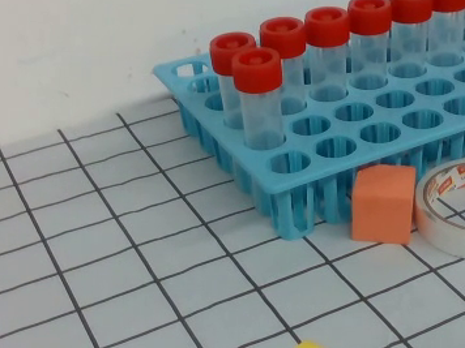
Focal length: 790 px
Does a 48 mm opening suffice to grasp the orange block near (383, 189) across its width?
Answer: Yes.
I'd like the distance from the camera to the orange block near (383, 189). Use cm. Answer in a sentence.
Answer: The camera sees the orange block near (383, 189) at a depth of 47.9 cm.
